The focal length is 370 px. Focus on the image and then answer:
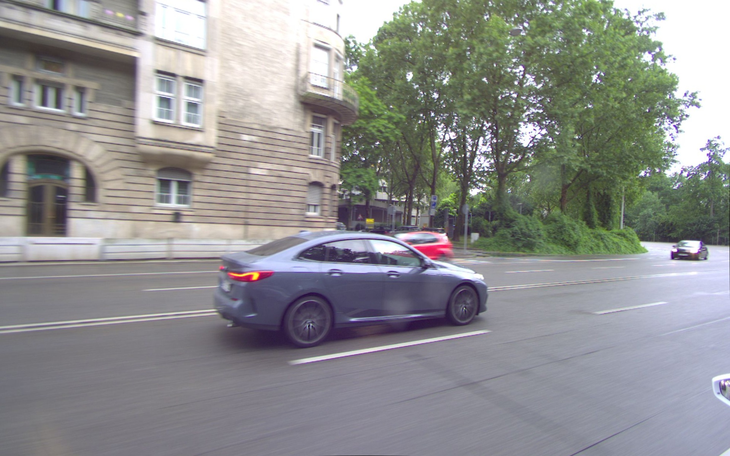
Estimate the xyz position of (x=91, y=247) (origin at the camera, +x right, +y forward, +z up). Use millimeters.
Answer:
(-9686, 13138, -583)

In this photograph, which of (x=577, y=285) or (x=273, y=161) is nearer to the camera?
(x=577, y=285)

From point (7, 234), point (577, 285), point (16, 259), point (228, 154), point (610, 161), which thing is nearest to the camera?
point (577, 285)

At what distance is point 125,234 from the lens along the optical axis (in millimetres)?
15825

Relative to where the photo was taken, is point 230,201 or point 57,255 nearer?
point 57,255

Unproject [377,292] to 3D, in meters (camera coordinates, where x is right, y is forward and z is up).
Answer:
(0.14, 5.24, -0.83)

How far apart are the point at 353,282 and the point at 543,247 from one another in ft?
95.7

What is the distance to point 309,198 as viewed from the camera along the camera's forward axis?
66.7 ft

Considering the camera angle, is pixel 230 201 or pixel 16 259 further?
pixel 230 201

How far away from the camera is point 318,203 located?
815 inches

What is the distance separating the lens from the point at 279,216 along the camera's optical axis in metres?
19.2

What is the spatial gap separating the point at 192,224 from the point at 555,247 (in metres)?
27.1

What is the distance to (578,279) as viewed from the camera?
1172cm

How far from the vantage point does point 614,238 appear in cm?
3665

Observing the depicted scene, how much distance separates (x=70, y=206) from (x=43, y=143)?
2.44m

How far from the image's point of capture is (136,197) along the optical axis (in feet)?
52.6

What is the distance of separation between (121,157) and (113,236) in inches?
159

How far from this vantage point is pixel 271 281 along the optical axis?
4.44m

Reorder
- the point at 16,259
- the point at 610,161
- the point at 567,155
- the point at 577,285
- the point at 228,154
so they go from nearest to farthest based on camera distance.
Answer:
1. the point at 577,285
2. the point at 16,259
3. the point at 228,154
4. the point at 567,155
5. the point at 610,161

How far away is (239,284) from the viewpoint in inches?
167

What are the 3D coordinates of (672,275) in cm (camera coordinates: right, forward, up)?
(1093, 1345, -155)

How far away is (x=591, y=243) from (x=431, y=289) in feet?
111

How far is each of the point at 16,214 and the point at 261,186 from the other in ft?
30.4
